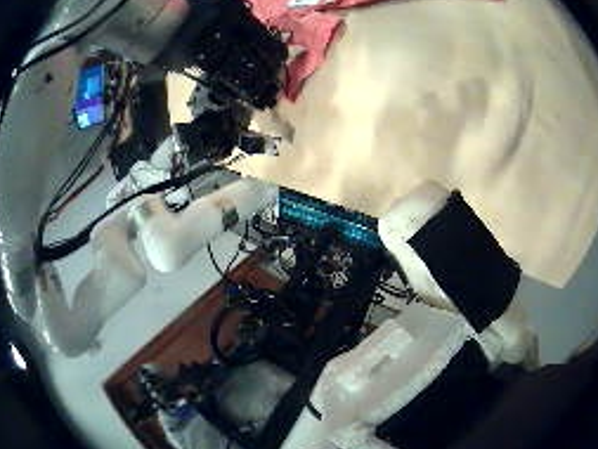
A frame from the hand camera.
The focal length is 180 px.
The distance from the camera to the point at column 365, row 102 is 8 in.
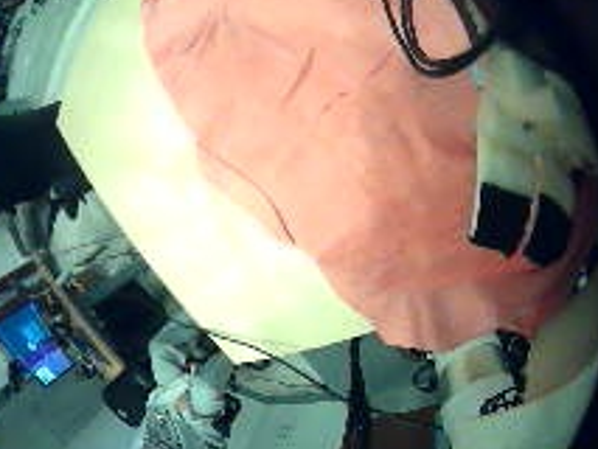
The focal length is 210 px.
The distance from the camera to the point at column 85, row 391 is 34 in.
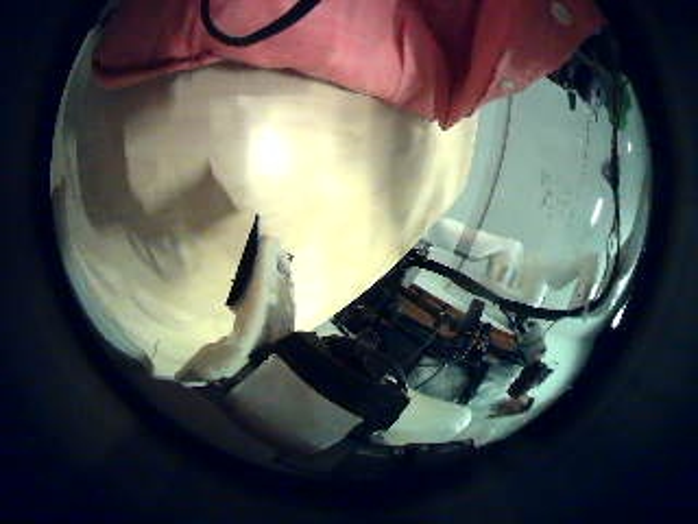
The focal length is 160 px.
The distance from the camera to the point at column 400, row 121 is 7 in.
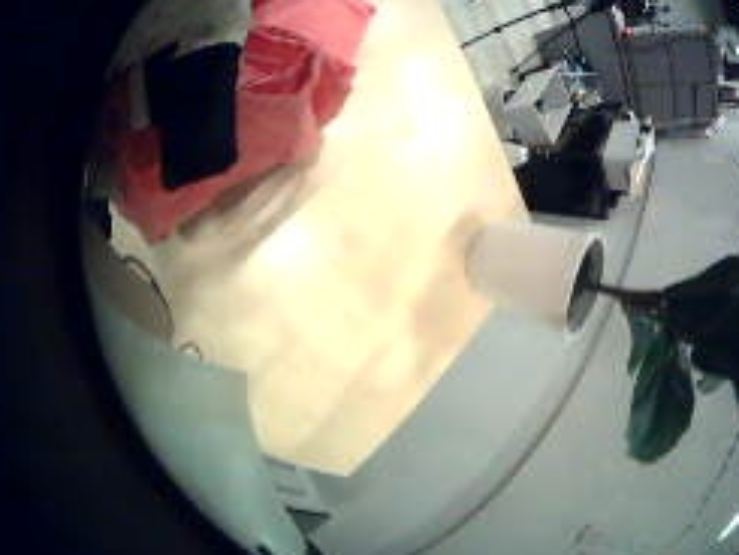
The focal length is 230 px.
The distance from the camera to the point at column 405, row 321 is 16 in.
